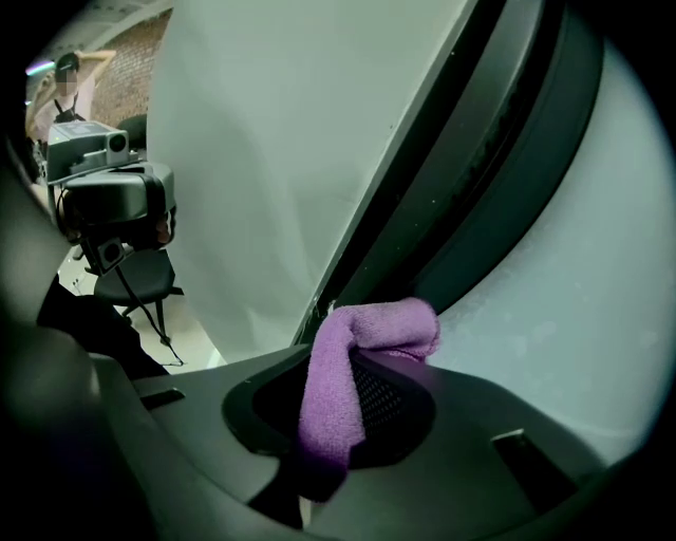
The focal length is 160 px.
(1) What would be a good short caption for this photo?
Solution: A soft purple cloth seen up close through a wide-angle camera.
(2) closer one? point (242,310) / point (241,151)
Solution: point (241,151)
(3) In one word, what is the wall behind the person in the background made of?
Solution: Brick
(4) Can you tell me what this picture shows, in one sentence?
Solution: A fuzzy purple cloth hangs over a dark piece of equipment beside a large pale panel with a curved black edge, while a person stands with raised arms in the background at the left.
(5) Tell me the distance between the camera and the purple cloth near (341,386). Measure in m.
Solution: 0.079 meters
